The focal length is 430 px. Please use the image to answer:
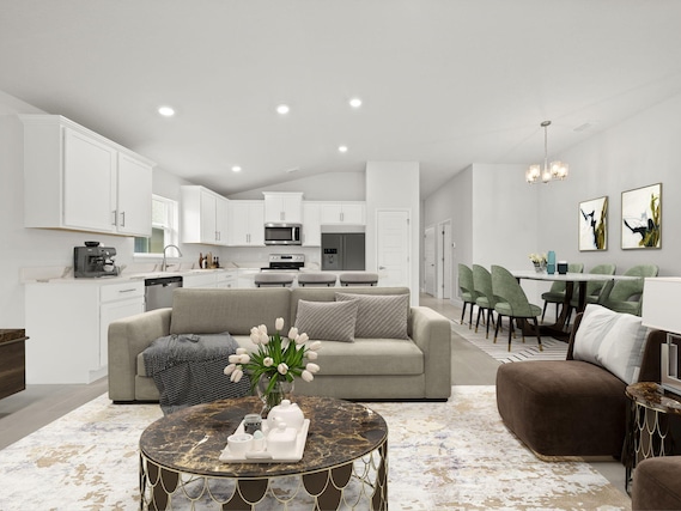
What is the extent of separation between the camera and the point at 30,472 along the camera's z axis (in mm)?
2146

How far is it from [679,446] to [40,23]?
4.38 m

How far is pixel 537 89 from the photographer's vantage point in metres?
4.89

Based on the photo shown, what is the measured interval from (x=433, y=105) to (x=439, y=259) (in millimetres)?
6227

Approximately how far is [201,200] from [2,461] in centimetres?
529

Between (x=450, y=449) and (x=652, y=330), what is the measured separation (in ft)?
4.00

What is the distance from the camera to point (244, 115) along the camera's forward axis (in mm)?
5118

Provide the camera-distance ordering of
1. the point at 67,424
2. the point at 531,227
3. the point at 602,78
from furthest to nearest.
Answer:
1. the point at 531,227
2. the point at 602,78
3. the point at 67,424

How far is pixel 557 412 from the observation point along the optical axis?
2.16 m

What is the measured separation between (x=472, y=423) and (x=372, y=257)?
17.8 feet

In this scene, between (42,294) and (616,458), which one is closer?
(616,458)

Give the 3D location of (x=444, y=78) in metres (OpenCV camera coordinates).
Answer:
(1.13, -1.92, 4.61)

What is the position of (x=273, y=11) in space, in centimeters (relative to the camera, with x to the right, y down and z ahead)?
(-50, -183, 321)

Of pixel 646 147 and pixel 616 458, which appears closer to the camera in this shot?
pixel 616 458

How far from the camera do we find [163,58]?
3.59 m

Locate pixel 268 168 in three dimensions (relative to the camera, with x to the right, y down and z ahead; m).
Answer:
(-1.27, -1.55, 7.63)

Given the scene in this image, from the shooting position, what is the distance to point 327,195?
8.93 m

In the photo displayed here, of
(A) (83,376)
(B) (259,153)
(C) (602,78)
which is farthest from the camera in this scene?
(B) (259,153)

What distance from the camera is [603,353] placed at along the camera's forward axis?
2.36 m

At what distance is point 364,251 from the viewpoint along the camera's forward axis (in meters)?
8.33

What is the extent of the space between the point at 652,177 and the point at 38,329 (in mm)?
6943

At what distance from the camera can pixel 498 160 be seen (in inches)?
310
